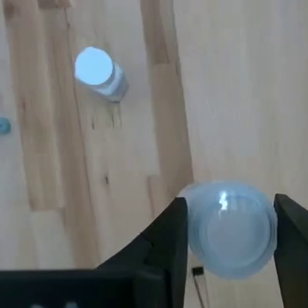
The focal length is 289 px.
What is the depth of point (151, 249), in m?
0.07
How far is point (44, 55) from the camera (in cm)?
37.5
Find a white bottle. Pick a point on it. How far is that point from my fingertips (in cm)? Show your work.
Where the fingertips would meet: at (221, 211), depth ~ 10.9 cm
White bottle: at (230, 232), depth ~ 9.5 cm
Ahead = object depth - fingertip depth = 9.5 - 10.9 = -1.4 cm
Right of the fingertips ~ 0.1 cm
Down from the fingertips ~ 0.4 cm
Straight-line distance = sqrt(ahead**2 + right**2 + down**2) = sqrt((-1.4)**2 + 0.1**2 + 0.4**2) = 1.5 cm
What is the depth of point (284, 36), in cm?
26.1
